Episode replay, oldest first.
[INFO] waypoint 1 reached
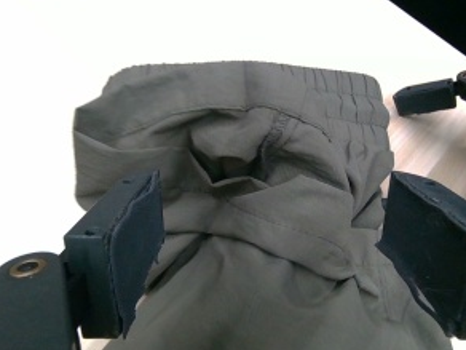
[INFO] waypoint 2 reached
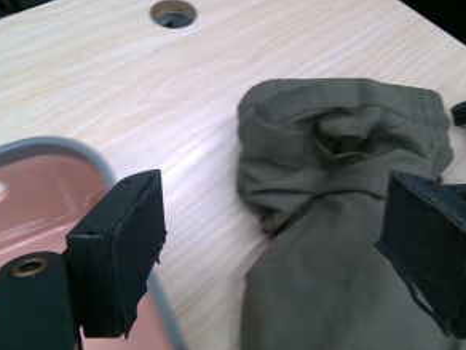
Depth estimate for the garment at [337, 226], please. 19.4 centimetres
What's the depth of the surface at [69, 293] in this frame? 6.2 centimetres
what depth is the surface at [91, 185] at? 20.4 centimetres
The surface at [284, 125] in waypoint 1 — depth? 13.4 centimetres
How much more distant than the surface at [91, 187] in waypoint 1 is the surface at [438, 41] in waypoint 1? 18.4 centimetres
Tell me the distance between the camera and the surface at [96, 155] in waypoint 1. 13.5 centimetres
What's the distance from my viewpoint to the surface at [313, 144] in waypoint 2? 22.6 centimetres
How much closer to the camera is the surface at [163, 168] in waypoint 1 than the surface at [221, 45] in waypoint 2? 20.2 centimetres
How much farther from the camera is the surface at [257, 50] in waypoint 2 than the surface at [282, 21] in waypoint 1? 5.7 centimetres
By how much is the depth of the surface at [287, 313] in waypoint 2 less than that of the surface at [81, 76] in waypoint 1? 5.1 centimetres
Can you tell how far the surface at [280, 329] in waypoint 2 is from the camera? 18.7 centimetres
